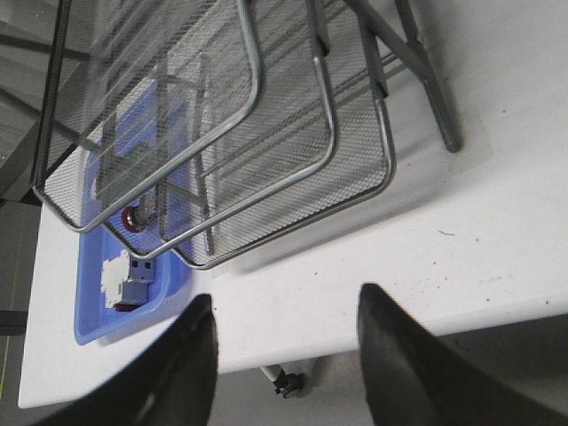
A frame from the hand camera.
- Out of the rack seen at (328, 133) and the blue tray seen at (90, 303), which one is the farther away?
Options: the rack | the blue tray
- the blue tray
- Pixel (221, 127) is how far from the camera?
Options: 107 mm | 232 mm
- 232 mm
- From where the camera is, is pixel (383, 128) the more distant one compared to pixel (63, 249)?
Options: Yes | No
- No
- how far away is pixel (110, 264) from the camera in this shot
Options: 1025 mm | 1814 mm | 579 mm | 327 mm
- 579 mm
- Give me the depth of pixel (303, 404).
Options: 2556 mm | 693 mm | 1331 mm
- 1331 mm
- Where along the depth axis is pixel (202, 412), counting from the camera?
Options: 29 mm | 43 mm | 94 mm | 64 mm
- 94 mm
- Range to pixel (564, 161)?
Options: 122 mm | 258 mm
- 258 mm
